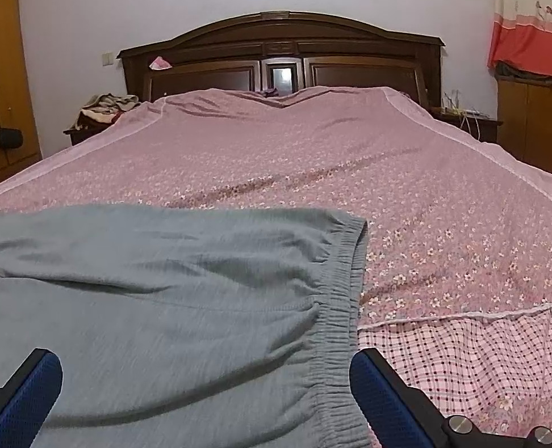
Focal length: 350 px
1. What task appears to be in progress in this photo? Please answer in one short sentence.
The gripper appears to be handling or folding a grey piece of fabric.
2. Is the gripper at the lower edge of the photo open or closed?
Open
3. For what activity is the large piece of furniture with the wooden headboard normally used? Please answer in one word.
Sleeping
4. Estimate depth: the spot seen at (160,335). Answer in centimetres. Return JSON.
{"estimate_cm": 24.6}
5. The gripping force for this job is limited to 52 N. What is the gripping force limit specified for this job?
52 N
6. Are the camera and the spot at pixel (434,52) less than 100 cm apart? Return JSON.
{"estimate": false}
